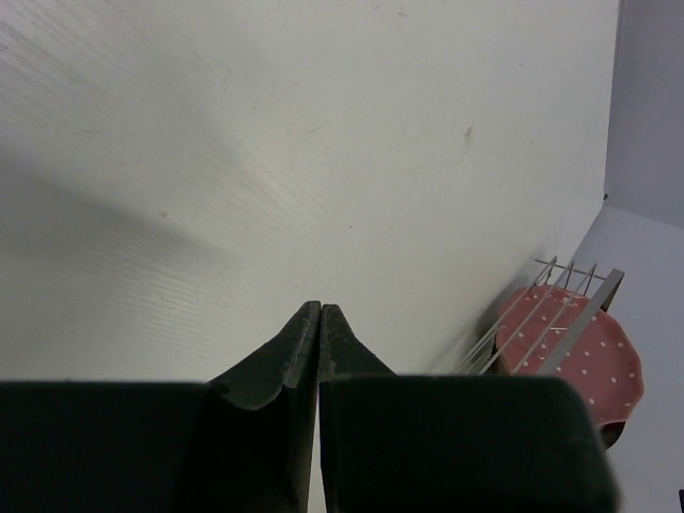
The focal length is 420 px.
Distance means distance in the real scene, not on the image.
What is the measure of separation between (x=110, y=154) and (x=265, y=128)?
0.070 m

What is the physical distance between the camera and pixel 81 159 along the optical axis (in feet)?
0.480

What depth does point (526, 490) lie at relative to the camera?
0.029 meters

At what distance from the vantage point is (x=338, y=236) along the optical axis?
270 millimetres

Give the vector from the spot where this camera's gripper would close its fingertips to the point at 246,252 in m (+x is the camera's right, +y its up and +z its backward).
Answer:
(-0.043, 0.022, -0.070)

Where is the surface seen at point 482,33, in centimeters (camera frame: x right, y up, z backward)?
(10.1, 16.0, -28.8)

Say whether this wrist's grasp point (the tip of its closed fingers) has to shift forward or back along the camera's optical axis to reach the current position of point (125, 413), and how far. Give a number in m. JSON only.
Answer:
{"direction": "back", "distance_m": 0.117}

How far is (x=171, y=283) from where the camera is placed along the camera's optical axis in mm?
195

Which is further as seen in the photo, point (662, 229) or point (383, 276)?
point (662, 229)

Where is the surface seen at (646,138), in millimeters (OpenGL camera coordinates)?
(493, 200, -660)

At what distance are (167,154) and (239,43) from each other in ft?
0.178

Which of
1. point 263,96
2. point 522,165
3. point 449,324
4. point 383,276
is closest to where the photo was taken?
point 263,96

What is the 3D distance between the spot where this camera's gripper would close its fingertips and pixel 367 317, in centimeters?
19.5

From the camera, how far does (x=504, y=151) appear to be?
39.5cm

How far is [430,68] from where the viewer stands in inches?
10.36

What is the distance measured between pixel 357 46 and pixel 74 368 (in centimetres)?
20.3

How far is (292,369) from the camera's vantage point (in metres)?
0.086

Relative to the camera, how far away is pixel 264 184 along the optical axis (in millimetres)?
209

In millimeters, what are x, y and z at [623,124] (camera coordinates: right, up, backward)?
(455, 221, -659)

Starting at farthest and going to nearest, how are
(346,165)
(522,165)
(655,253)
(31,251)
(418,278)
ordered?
(655,253)
(522,165)
(418,278)
(346,165)
(31,251)

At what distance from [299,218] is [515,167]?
0.292m

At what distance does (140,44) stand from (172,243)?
80 millimetres

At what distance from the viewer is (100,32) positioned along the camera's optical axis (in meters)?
0.135

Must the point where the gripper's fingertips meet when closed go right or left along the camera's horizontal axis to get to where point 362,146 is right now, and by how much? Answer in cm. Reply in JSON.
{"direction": "right", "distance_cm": 2.0}

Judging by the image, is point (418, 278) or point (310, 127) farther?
point (418, 278)

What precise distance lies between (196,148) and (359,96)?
10.0 centimetres
